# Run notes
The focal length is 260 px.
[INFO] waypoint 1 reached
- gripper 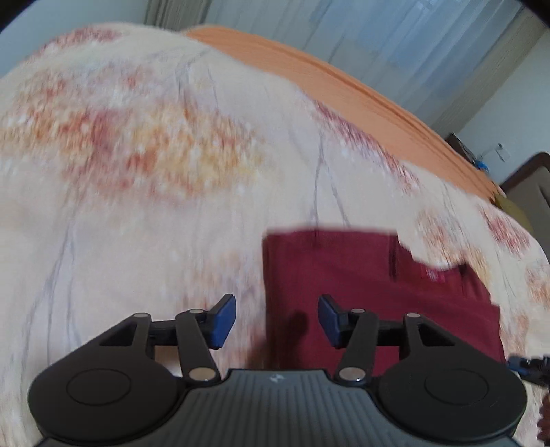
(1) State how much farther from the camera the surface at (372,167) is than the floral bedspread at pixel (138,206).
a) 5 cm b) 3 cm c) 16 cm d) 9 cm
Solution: c
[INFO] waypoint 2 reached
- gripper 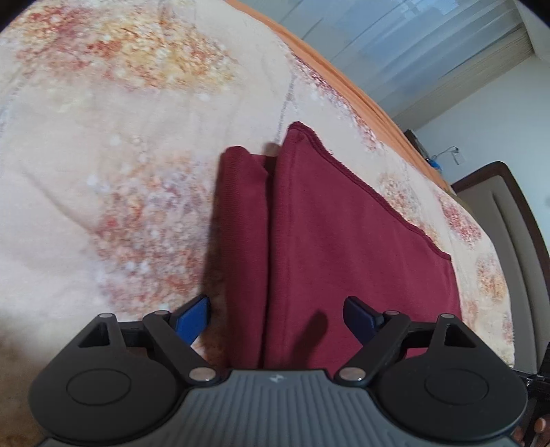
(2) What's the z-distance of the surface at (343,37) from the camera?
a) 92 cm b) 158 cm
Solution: b
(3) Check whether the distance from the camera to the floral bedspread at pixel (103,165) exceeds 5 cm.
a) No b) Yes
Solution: b
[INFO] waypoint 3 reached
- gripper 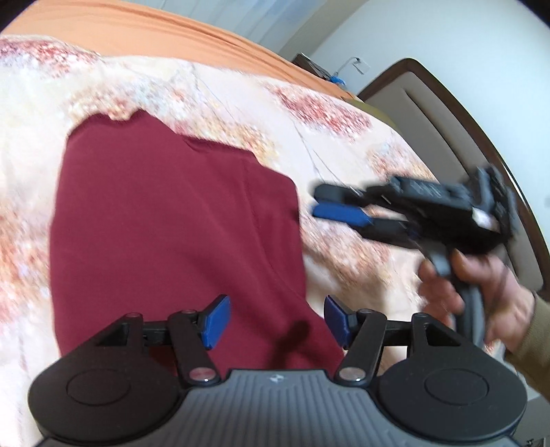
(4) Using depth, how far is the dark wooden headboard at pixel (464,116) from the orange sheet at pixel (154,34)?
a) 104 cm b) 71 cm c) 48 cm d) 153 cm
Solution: d
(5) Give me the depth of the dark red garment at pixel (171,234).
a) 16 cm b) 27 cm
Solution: a
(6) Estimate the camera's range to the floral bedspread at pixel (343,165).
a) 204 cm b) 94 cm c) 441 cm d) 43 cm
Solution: d
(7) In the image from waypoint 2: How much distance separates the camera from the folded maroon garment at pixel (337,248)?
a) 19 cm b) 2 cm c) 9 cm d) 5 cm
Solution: a
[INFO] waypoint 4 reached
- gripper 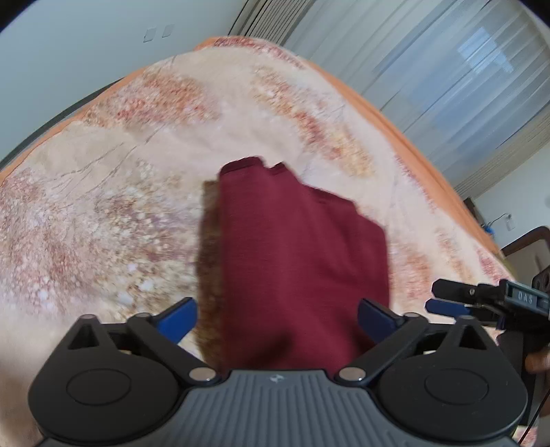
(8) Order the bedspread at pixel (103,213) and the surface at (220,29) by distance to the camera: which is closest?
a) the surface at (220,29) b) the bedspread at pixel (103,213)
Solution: b
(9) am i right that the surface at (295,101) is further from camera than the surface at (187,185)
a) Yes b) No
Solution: a
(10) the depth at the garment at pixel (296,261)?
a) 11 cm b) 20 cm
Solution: b
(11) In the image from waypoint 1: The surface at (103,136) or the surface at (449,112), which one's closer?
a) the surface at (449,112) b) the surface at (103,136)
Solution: b
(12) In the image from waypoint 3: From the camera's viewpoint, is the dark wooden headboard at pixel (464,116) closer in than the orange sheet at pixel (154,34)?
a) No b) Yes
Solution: a
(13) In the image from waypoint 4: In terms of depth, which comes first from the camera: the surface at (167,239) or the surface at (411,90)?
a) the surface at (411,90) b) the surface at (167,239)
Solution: b
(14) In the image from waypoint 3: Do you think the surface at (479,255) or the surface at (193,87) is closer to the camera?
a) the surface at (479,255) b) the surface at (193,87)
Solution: a
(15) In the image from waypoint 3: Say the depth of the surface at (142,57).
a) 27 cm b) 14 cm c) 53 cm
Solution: a
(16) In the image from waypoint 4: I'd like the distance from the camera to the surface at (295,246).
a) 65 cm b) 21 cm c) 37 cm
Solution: b
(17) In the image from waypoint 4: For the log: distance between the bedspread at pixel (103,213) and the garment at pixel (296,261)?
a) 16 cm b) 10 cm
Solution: a
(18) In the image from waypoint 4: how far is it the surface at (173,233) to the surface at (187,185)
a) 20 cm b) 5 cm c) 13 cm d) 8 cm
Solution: b
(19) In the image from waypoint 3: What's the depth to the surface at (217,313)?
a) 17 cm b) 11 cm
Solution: b
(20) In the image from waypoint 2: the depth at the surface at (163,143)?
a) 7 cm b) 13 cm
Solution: b
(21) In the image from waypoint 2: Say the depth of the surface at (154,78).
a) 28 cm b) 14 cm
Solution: b
